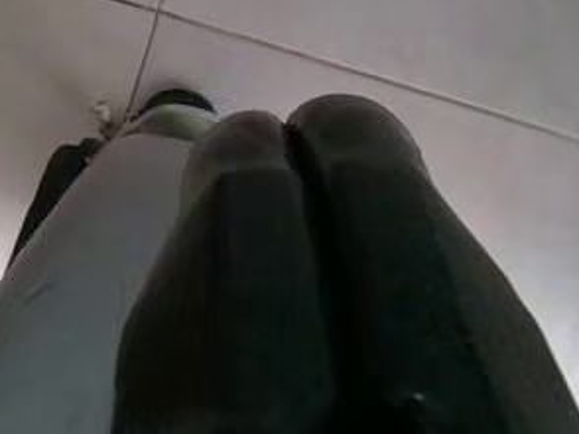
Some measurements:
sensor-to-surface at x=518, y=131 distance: 62.5 cm.
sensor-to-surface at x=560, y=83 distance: 62.2 cm.
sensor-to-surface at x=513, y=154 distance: 62.8 cm.
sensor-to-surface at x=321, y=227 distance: 7.0 cm.
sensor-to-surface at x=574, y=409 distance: 7.0 cm.
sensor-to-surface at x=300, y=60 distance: 59.2 cm.
